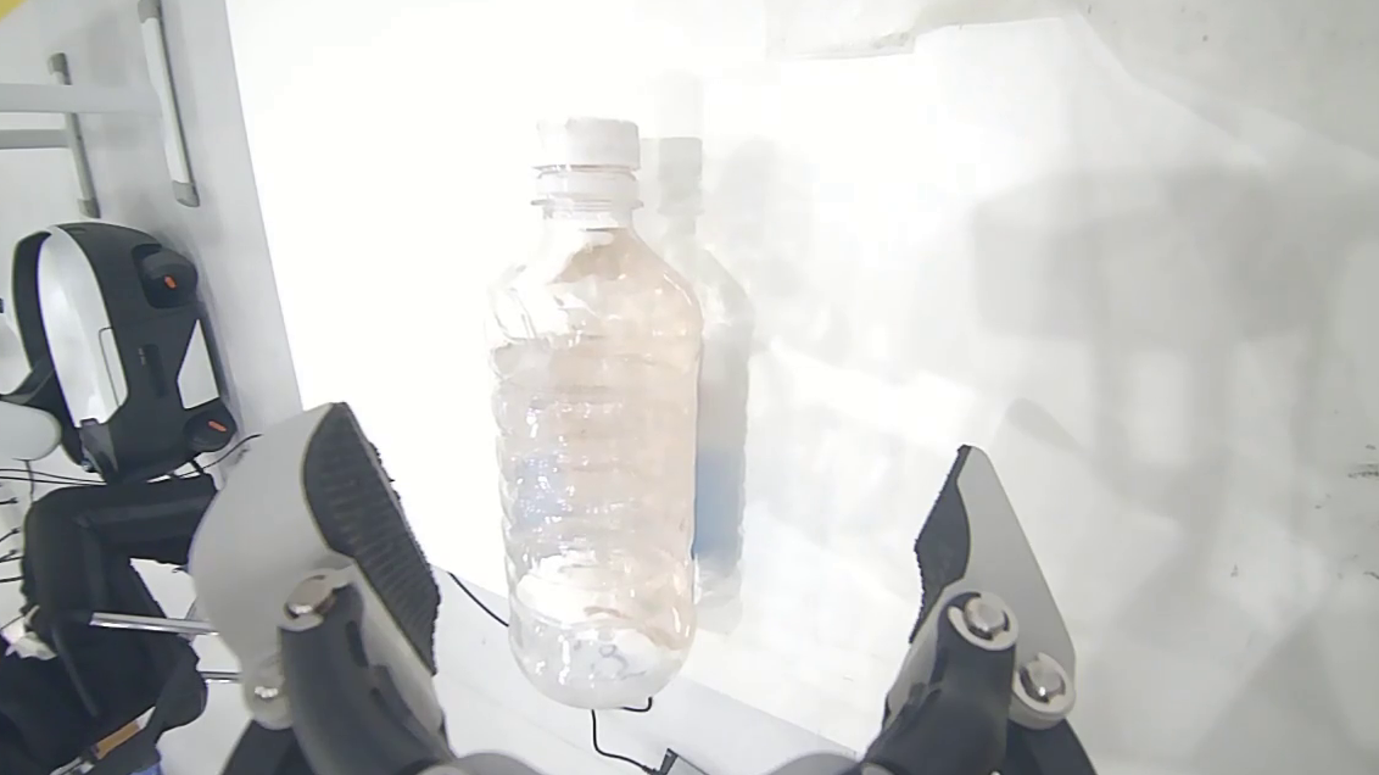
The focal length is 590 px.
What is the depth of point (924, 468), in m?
0.172
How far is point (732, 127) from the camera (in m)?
0.168
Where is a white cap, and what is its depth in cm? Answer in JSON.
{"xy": [578, 141], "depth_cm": 14.6}
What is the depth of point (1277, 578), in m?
0.135
